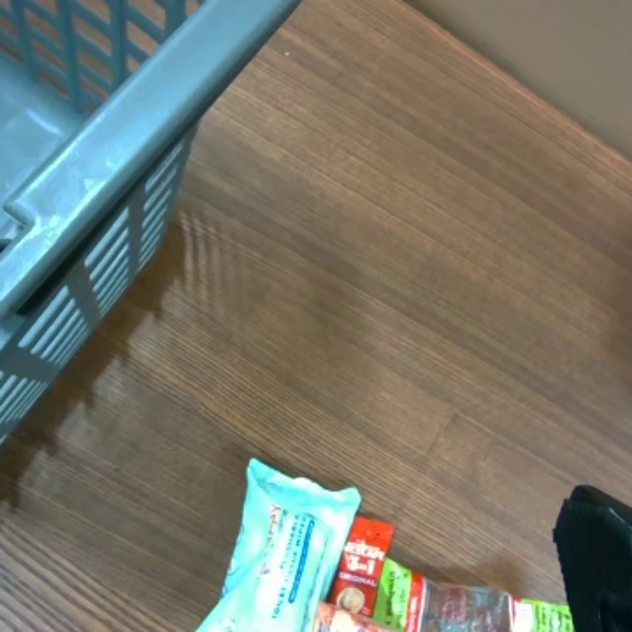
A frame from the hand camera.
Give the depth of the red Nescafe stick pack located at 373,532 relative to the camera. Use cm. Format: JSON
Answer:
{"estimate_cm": 38.5}
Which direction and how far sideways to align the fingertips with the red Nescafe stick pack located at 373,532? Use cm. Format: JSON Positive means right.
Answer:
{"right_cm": 6.4}
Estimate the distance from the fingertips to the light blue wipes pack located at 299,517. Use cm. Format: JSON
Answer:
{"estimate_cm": 29.0}
